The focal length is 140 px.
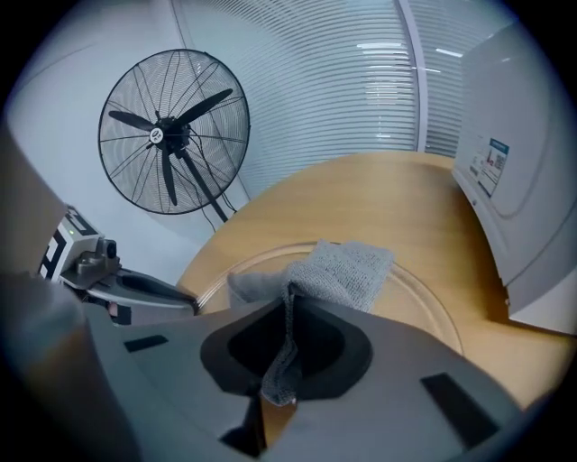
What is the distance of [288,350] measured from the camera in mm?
93

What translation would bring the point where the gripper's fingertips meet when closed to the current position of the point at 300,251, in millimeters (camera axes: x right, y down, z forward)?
(21, -30, 48)

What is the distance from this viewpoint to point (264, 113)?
57.5 centimetres

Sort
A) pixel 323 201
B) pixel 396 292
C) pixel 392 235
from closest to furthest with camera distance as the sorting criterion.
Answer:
1. pixel 396 292
2. pixel 392 235
3. pixel 323 201

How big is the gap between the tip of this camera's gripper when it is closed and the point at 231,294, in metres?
0.07

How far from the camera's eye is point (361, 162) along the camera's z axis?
32.4 cm

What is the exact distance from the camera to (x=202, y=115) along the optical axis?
0.41m

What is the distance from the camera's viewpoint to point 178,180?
55.1 centimetres

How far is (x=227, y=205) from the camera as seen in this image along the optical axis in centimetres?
83.4

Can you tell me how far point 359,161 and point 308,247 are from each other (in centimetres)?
32.7

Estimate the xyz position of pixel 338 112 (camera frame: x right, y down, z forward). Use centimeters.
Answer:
(20.8, -49.7, 44.5)

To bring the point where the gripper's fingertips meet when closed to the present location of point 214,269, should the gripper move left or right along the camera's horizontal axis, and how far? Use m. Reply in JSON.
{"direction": "left", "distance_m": 0.099}

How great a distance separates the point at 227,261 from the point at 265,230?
0.236ft

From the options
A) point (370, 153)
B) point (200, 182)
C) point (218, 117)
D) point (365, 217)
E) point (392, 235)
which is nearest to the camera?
point (392, 235)

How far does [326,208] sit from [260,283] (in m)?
0.15

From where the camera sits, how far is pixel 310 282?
10.0 cm

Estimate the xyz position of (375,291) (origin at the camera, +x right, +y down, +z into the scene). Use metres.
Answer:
(0.075, 0.052, 0.101)

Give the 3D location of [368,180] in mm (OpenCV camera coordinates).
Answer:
(163, -105, 248)

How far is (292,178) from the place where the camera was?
1.111 ft

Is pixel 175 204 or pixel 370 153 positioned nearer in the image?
pixel 370 153

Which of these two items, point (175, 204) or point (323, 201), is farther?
point (175, 204)

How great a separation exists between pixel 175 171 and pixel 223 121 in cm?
33.1

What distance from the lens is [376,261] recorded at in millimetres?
111

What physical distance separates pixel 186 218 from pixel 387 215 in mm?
1053

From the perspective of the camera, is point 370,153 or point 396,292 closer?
point 396,292

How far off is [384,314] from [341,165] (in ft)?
1.16

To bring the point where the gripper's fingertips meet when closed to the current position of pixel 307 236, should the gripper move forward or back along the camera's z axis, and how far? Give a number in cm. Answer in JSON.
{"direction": "forward", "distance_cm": 6.9}
